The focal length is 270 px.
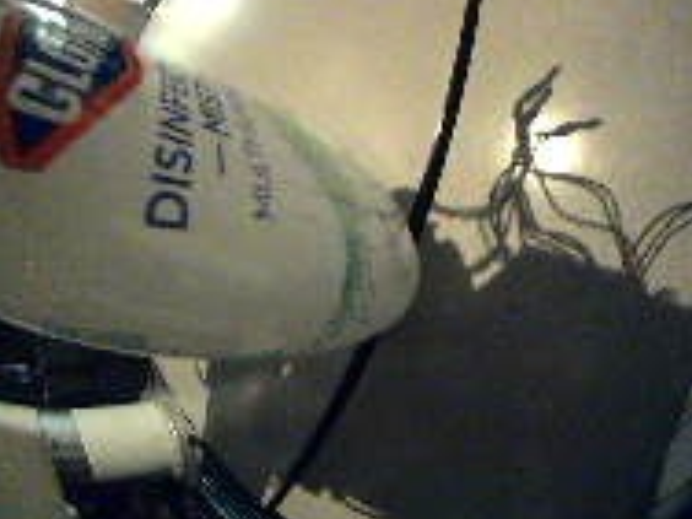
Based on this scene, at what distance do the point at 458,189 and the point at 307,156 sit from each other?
2.72 inches

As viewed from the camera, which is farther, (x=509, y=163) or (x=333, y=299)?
(x=509, y=163)

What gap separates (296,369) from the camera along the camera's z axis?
5.72 inches

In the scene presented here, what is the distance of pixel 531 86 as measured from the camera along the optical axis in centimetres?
8.8

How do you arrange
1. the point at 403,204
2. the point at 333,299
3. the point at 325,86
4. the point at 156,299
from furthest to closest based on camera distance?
the point at 325,86 > the point at 403,204 > the point at 333,299 > the point at 156,299

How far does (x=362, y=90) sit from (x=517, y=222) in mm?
97

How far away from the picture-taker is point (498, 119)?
0.318 feet

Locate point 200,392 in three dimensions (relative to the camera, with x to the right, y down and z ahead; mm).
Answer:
(-102, 106, 192)

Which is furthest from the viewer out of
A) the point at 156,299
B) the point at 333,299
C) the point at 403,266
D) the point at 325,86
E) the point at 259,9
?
the point at 259,9

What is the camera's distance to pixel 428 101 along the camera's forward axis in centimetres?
10.7

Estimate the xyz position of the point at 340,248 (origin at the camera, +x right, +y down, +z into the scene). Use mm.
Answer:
(-1, -3, 67)

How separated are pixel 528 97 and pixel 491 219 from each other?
0.174 ft

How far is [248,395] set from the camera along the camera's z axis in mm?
164

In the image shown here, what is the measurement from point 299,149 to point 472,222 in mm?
75

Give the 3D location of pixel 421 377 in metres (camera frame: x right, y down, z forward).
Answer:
(0.031, 0.051, 0.117)

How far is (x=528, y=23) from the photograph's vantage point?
82 millimetres

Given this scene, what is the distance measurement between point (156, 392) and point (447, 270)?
363mm

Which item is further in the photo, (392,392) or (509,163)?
(392,392)

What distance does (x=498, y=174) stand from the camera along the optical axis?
99mm

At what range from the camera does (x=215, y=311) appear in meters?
0.049

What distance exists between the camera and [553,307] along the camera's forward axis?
9.2cm

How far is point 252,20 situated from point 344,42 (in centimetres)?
13.6

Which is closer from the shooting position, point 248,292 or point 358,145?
point 248,292
